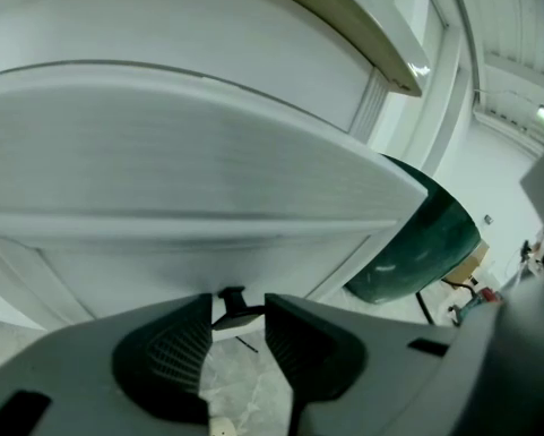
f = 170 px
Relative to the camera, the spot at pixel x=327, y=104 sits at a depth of 16 centimeters.
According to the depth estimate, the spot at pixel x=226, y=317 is 9 centimeters from the camera.
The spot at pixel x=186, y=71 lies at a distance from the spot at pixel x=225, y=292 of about 17 centimeters.
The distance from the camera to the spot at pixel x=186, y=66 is 9 centimeters.
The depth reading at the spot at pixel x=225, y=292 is 10 centimeters.
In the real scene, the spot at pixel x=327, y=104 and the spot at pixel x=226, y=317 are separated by 21 centimeters, point to point.
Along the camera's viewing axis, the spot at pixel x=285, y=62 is 12 centimeters out.
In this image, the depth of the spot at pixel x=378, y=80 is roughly 16 centimeters.
